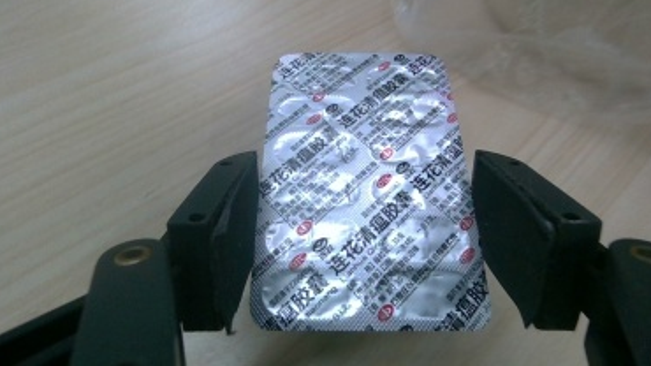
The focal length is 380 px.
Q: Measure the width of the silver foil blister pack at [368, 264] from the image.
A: ~2.0 inches
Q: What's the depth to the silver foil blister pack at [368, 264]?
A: ~3.4 inches
